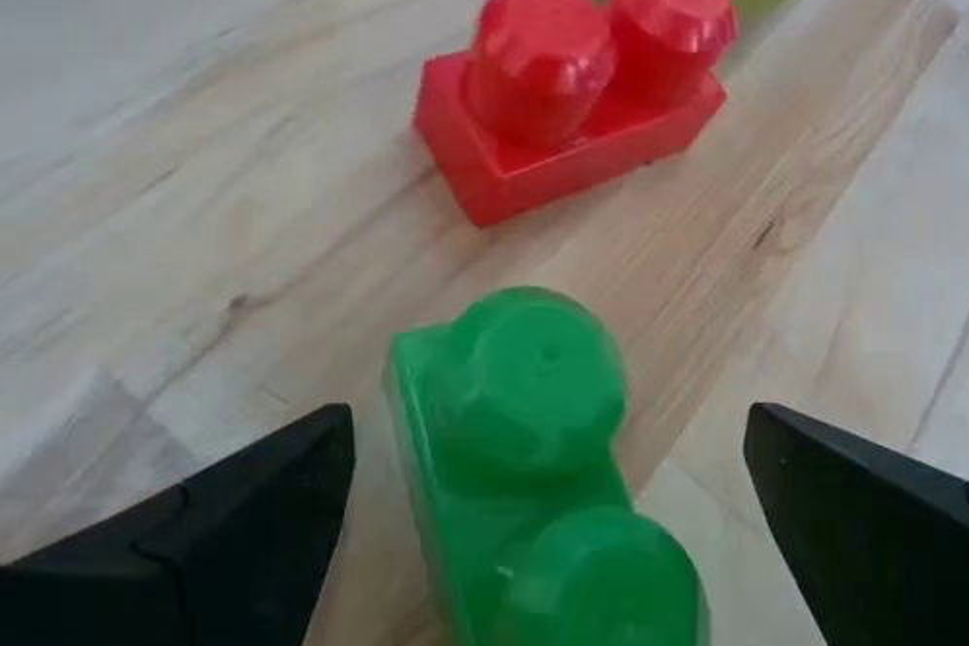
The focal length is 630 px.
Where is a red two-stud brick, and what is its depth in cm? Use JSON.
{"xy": [569, 94], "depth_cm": 11.1}
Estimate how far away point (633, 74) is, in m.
0.128
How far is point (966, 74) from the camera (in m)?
0.201
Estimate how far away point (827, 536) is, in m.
0.084
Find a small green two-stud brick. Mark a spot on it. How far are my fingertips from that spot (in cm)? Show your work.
Where the fingertips would meet: pixel (560, 425), depth ≈ 11.0 cm
Small green two-stud brick: pixel (528, 467), depth ≈ 8.6 cm
Forward = object depth - fingertip depth = 8.6 - 11.0 = -2.4 cm
Right of the fingertips ≈ -0.7 cm
Down from the fingertips ≈ 0.2 cm
Distance = sqrt(forward^2 + right^2 + down^2) = sqrt((-2.4)^2 + (-0.7)^2 + 0.2^2) = 2.5 cm
